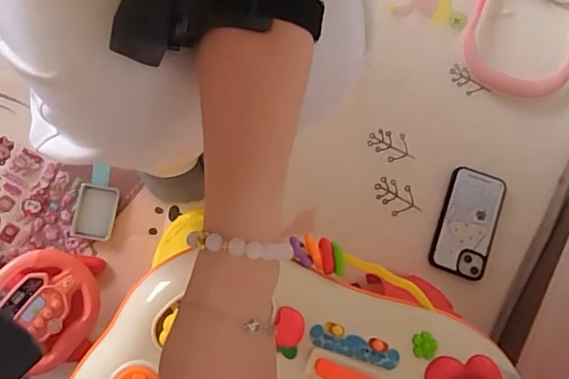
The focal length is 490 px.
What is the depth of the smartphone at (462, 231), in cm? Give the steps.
Edges: (482, 172), (452, 274)
Physical span across the view ≈ 15.0 cm
Apparent span = √((482 − 452)² + (274 − 172)²) = 106 px
Depth = focal length × physical span / apparent span = 490 × 15.0 / 106 = 69.3 cm
